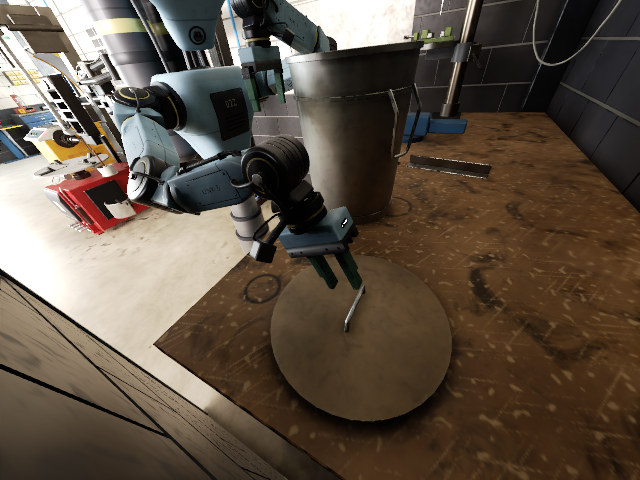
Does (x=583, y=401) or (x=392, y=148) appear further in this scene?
(x=392, y=148)

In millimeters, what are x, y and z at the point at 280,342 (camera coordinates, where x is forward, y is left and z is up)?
(393, 69, -179)

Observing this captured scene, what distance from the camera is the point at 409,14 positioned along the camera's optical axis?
1.501 meters

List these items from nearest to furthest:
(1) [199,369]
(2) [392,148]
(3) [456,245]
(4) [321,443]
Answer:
(4) [321,443]
(1) [199,369]
(2) [392,148]
(3) [456,245]

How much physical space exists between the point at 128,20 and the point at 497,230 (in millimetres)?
1146

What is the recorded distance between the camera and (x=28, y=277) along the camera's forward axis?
197.0 centimetres

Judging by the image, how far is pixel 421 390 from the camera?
32.0cm

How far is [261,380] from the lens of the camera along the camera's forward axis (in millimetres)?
373

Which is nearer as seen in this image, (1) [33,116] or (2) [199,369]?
(2) [199,369]

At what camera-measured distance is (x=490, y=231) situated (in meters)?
0.604

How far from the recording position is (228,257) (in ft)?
6.319

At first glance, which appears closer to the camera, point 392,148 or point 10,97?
point 392,148

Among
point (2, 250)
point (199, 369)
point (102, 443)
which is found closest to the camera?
point (102, 443)

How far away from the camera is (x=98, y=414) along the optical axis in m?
0.136

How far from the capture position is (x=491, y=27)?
1379mm

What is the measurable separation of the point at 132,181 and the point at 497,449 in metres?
0.695

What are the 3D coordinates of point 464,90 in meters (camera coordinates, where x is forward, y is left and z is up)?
(1.605, -1.033, 1.069)

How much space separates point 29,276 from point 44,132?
237.4 cm

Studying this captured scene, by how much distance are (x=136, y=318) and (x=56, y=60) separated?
11.881ft

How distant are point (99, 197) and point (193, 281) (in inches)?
61.99

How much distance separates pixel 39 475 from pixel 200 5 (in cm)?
85.3

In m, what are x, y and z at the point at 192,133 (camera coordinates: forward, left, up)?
(0.708, 0.402, 0.336)

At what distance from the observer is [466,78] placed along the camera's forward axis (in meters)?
1.564
